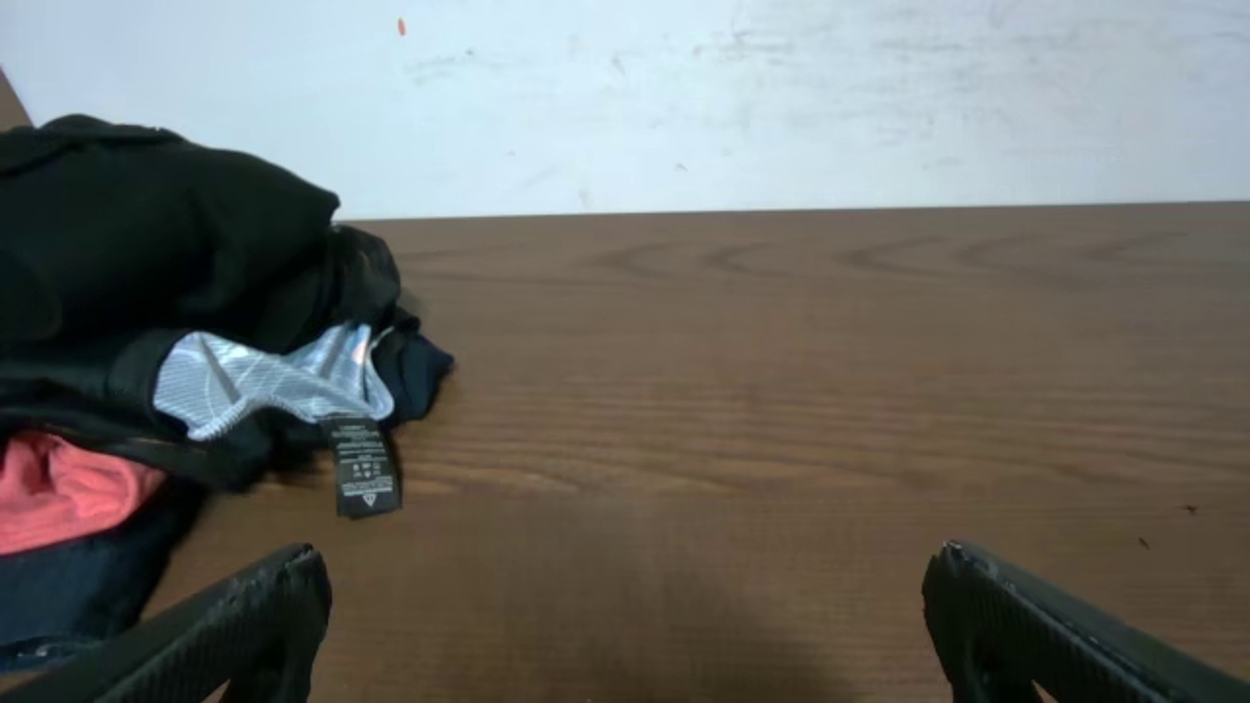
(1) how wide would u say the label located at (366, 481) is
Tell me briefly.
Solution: The label located at (366, 481) has a width of 2.6 centimeters.
